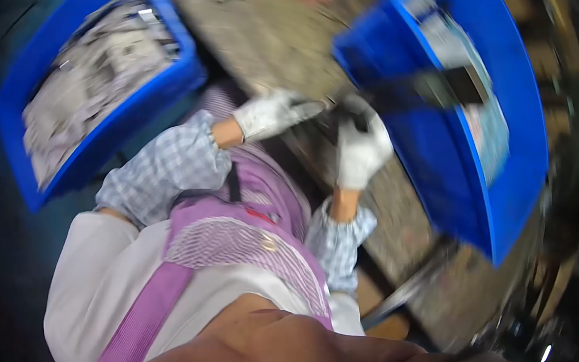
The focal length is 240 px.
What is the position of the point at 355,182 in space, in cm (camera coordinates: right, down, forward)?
(8.5, 0.2, 30.0)

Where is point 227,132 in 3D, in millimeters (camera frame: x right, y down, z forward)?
(-78, -61, 290)

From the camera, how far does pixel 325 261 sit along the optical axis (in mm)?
393

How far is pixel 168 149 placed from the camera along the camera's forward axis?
28.5cm

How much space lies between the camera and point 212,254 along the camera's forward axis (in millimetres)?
231

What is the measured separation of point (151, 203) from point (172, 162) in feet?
0.22

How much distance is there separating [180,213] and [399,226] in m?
0.44

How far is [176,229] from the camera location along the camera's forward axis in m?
0.24

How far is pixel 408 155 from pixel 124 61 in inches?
24.21

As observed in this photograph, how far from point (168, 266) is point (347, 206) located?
0.24 m

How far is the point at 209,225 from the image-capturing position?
0.875 feet

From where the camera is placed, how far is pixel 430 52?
0.20 metres

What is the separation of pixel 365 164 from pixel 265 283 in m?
0.18

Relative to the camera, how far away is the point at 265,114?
289 mm

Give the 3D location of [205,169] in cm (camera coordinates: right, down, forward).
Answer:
(-10.5, -1.4, 28.4)

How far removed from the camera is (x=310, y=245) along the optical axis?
394 millimetres

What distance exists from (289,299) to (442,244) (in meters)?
0.50

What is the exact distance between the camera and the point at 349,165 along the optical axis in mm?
286
